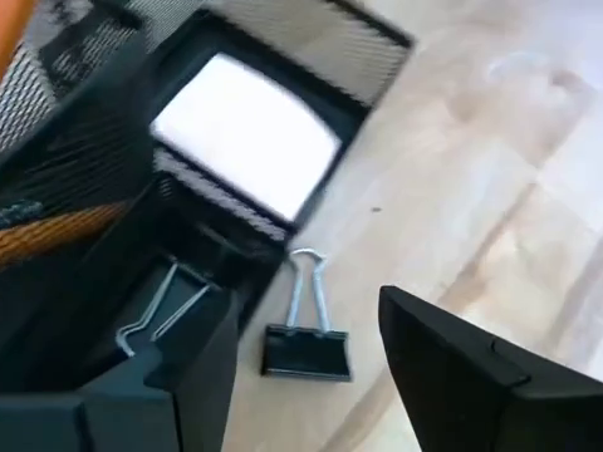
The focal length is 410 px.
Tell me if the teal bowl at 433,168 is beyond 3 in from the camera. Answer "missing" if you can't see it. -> missing
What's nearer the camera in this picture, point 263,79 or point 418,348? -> Point 418,348.
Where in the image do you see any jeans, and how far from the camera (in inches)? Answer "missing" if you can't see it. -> missing
